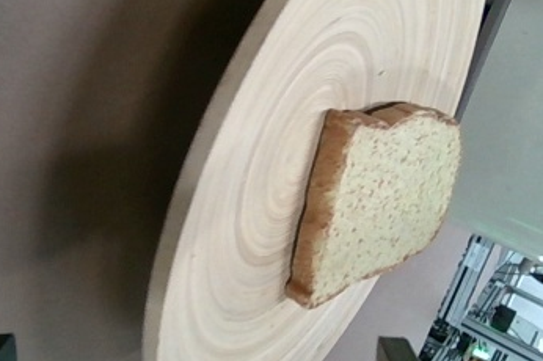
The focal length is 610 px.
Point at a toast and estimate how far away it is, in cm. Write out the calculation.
Pixel: (379, 196)
Edges: (353, 284), (402, 102)
Span in pixels = √((402 − 353)² + (284 − 102)²) = 188 px
Physical span ≈ 11.4 cm
Distance from the camera = focal length × physical span / span in pixels = 610 × 11.4 / 188 = 37.0 cm
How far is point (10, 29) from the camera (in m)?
0.159
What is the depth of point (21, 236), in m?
0.191
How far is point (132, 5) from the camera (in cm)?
19.3
